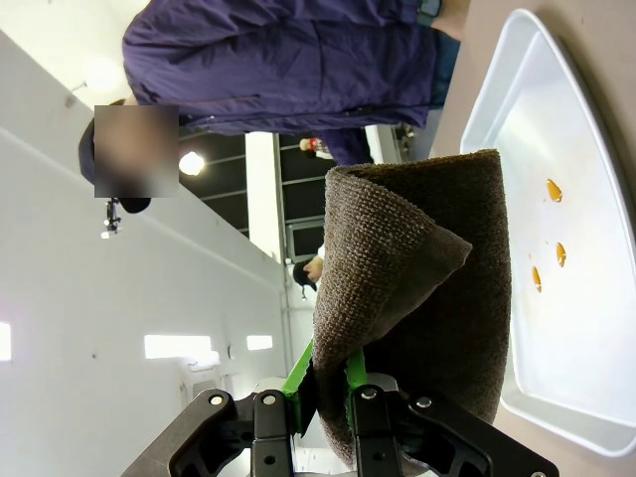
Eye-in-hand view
With the brown cloth near (x=423, y=298) as zero, what's the depth of the spot at (x=255, y=308)? Use centimeters. Number only.

466.0

Is the spot at (x=444, y=206) nearer than 20 cm to the camera or not?

Yes.

Which one is more distant from the lens: the spot at (x=290, y=66) or the spot at (x=357, y=343)?

spot at (x=290, y=66)

From the camera, how far is the spot at (x=273, y=464)? Use centimeters. Number only.

7.4

